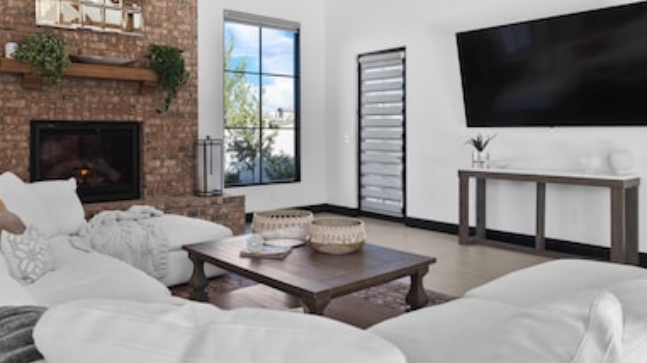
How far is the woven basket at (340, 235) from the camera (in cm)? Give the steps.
Edge pixels: (308, 234), (366, 237)
Actual size: about 34.6 cm
Size in the image = sqrt((366 - 308)^2 + (237 - 234)^2) = 58 px
Focal length: about 540 px
Distance from the camera = focal length * actual size / size in the image = 540 * 34.6 / 58 = 322.1 cm
